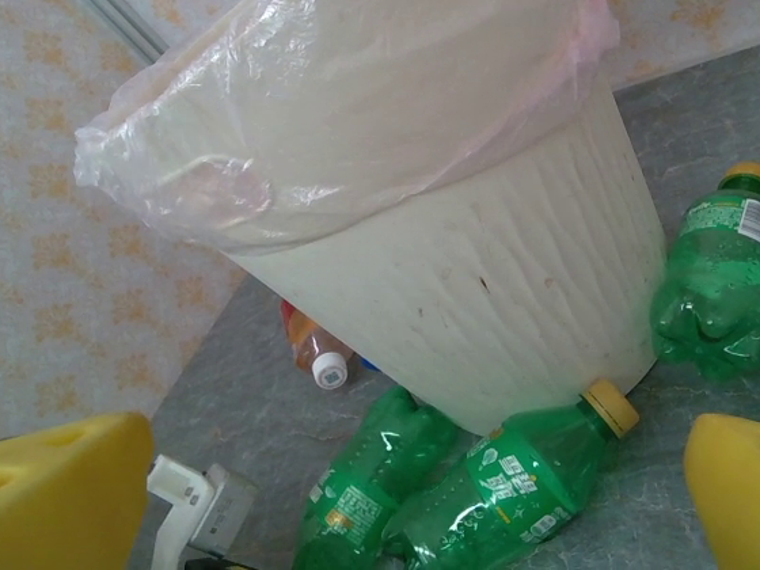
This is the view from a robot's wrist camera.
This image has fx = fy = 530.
Which of the orange-red bottle at (312, 346) and the thin liner at (331, 68) is closer to the fingertips?
A: the thin liner
B: the orange-red bottle
Answer: A
